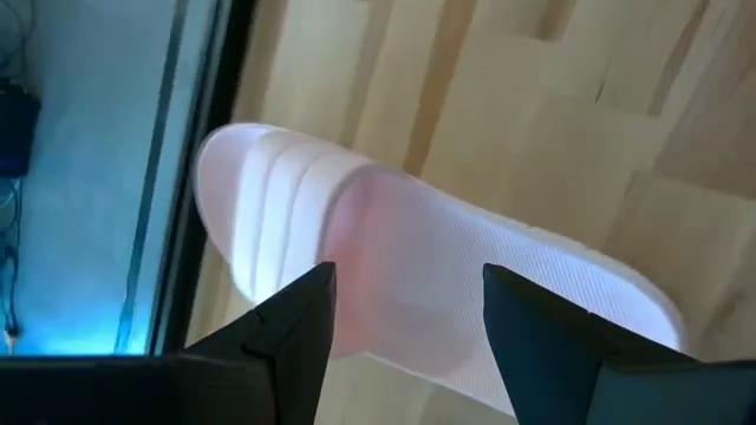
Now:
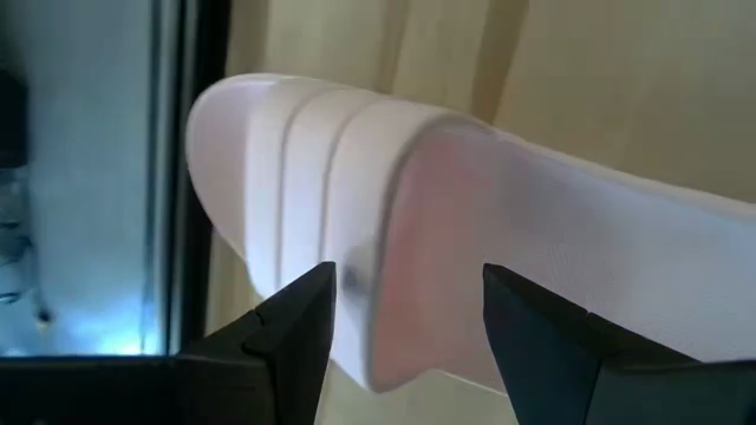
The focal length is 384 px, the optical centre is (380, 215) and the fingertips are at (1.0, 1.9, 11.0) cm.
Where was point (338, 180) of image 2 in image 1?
[296, 208]
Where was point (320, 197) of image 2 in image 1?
[286, 221]
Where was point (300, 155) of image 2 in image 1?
[276, 188]
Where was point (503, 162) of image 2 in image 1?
[410, 199]
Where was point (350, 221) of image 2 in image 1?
[301, 240]
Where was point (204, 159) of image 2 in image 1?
[207, 186]
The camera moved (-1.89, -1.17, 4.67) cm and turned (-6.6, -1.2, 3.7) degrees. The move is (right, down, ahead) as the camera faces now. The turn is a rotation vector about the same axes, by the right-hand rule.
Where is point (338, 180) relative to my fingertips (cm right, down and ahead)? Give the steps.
Match in image 1: (296, 208)
Lens distortion: small
Without the rotation = (296, 208) rotated by (6.6, 1.2, -3.7) degrees = (302, 169)
Parallax in x = 302 - 338 = -36 px
Pixels from centre = 302 - 380 = -78 px
Depth = (focal length * move right - pixels from centre * move ahead) / parallax = (384 * (-1.89) - (-78) * 4.67) / (-36) = (-725.76 - (-364.26)) / (-36) = -361.5 / (-36) = 10.0 cm
Right of the camera = (x - centre x) * depth / focal length = (338 - 380) * 10.0 / 384 = -1.1 cm
Down from the camera = (y - centre y) * depth / focal length = (180 - 215) * 10.0 / 384 = -0.9 cm
Offset = (right, down, depth) - fingertips = (-1.1, -0.9, 10.0) - (1.0, 1.9, 11.0) = (-2.1, -2.8, -1.0) cm
Is that point where the fingertips would close? no
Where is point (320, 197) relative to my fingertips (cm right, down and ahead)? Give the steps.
Match in image 1: (286, 221)
Lens distortion: small
Without the rotation = (286, 221) rotated by (6.6, 1.2, -3.7) degrees = (293, 183)
Parallax in x = 293 - 320 = -27 px
Pixels from centre = 293 - 380 = -87 px
Depth = (focal length * move right - pixels from centre * move ahead) / parallax = (384 * (-1.89) - (-87) * 4.67) / (-27) = (-725.76 - (-406.29)) / (-27) = -319.47 / (-27) = 11.8 cm
Right of the camera = (x - centre x) * depth / focal length = (320 - 380) * 11.8 / 384 = -1.8 cm
Down from the camera = (y - centre y) * depth / focal length = (197 - 215) * 11.8 / 384 = -0.6 cm
Offset = (right, down, depth) - fingertips = (-1.8, -0.6, 11.8) - (1.0, 1.9, 11.0) = (-2.8, -2.5, 0.8) cm
Is that point where the fingertips would close? no
